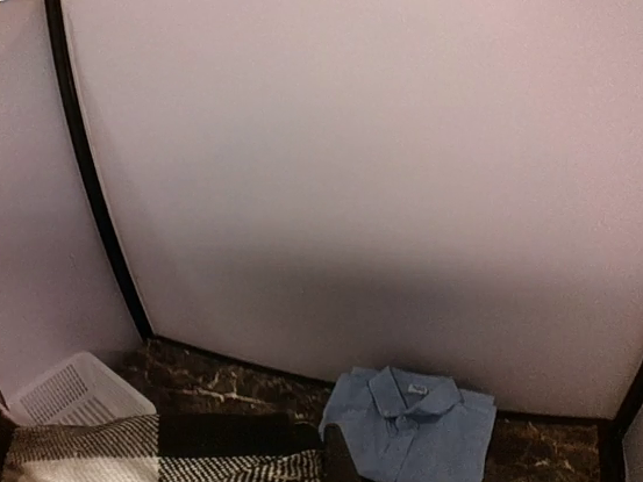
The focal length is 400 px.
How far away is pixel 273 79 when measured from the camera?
1.903ft

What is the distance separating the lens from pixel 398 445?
1.753ft

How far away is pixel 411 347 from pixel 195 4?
71.9 centimetres

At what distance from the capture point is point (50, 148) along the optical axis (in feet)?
2.454

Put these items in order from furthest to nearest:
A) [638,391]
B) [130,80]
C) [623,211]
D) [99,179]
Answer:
[99,179] > [130,80] > [638,391] > [623,211]

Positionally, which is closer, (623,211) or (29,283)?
(623,211)

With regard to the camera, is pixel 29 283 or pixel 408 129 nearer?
pixel 408 129

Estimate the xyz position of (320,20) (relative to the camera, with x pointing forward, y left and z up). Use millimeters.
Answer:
(510, 1, 315)

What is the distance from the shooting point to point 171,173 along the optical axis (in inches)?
29.56

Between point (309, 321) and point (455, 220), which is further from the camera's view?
point (309, 321)

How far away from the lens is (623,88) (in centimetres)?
38.8

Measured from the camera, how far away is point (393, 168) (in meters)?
0.574

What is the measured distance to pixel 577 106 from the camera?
42.8 centimetres

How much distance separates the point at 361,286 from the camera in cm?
69.0

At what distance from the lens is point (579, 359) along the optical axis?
0.579 meters

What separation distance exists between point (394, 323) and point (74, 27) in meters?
0.928

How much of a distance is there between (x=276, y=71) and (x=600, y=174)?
1.641ft

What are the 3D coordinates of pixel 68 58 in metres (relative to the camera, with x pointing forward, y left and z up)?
(0.727, 0.586, 0.422)

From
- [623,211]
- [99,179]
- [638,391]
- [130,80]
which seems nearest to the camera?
[623,211]

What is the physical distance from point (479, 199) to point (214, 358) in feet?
2.337

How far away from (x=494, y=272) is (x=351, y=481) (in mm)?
577

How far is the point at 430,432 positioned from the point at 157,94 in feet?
2.488

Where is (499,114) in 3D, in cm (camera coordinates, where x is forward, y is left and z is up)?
(47.8, -23.8, 16.8)
